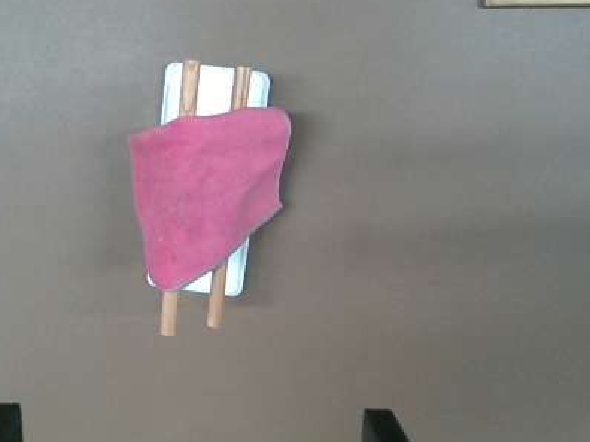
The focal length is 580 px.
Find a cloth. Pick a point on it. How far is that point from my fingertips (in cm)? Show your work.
Where the fingertips would meet: pixel (193, 441), depth ~ 16.4 cm
Cloth: pixel (206, 171), depth ~ 48.9 cm
Forward = object depth - fingertip depth = 48.9 - 16.4 = 32.5 cm
Right of the fingertips ~ -0.9 cm
Down from the fingertips ~ -10.6 cm
Distance = sqrt(forward**2 + right**2 + down**2) = sqrt(32.5**2 + (-0.9)**2 + (-10.6)**2) = 34.2 cm
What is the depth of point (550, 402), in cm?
66.2
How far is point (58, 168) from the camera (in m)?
0.62
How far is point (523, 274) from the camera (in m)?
0.63
